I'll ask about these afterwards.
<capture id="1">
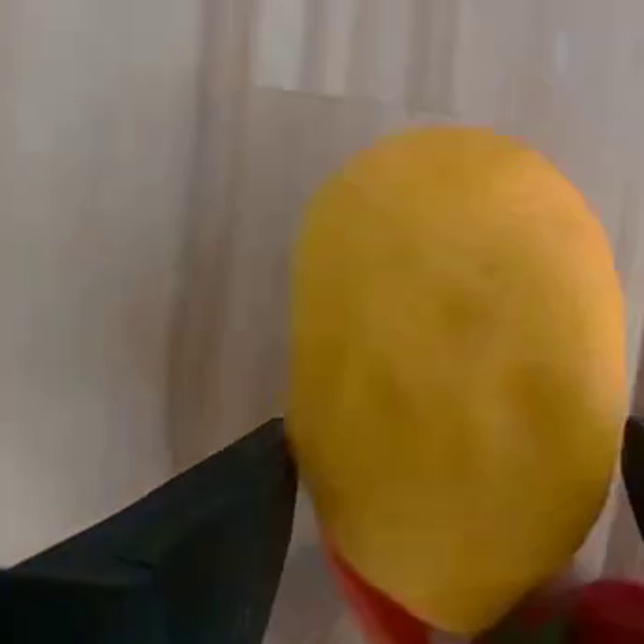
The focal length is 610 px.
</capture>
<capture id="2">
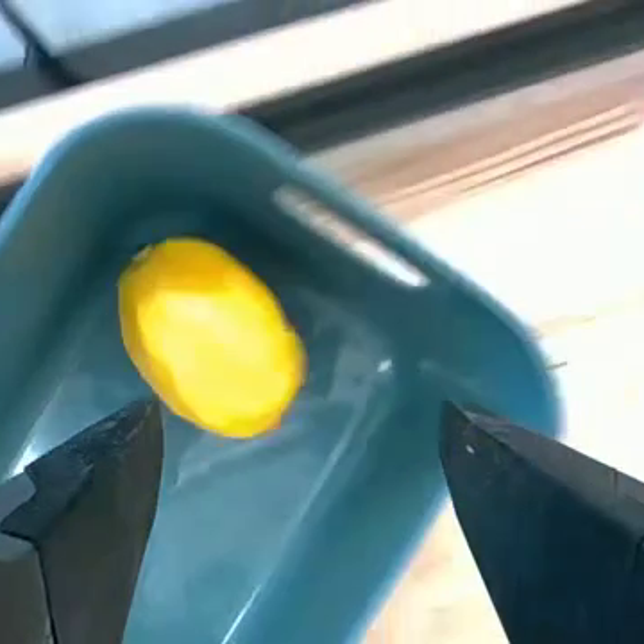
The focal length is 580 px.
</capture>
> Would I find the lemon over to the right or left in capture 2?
Left
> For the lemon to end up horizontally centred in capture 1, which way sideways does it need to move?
Left
